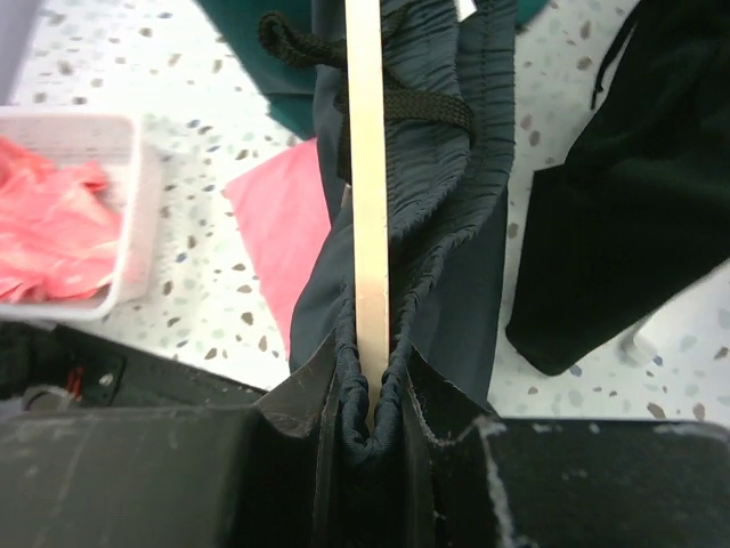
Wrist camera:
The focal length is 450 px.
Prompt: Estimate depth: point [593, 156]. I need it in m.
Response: 0.236 m.

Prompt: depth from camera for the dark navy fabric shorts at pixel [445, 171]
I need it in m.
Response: 0.147 m.

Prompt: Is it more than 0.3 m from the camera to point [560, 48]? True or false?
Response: True.

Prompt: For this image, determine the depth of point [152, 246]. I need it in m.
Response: 0.616 m.

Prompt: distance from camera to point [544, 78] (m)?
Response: 0.560 m.

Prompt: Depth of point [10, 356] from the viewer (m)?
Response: 0.513 m.

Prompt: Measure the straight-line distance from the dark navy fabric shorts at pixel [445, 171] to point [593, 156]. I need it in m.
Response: 0.132 m.

